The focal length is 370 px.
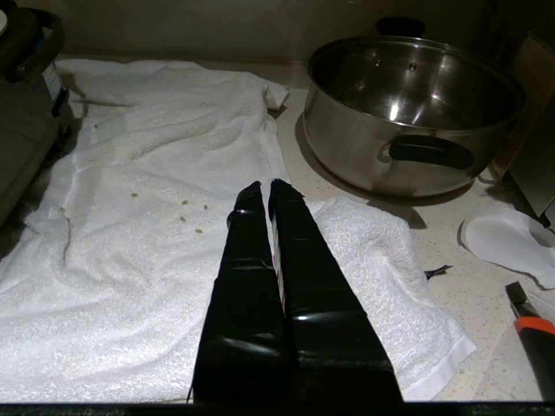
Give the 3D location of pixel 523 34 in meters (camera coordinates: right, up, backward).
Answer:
(0.307, 0.218, -0.493)

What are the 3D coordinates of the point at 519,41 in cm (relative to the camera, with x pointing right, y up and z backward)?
(30.6, 21.2, -50.0)

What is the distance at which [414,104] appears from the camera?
55.7cm

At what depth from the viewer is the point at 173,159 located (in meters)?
0.480

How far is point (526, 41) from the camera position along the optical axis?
19.10 inches

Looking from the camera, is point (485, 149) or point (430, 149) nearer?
point (430, 149)

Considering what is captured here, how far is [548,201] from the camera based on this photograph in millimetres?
428

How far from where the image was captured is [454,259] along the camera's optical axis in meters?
0.415

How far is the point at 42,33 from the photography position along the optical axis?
39.1 centimetres

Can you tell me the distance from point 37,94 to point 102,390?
0.317 meters

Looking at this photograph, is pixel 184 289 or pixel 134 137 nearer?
pixel 184 289

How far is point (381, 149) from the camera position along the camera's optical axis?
40.8 centimetres

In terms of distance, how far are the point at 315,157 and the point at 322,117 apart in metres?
0.088

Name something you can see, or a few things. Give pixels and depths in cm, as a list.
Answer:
- towel (148,190): 43.3 cm

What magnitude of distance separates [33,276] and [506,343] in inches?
17.52

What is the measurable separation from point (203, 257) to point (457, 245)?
28.0 cm

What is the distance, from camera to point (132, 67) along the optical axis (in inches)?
24.53
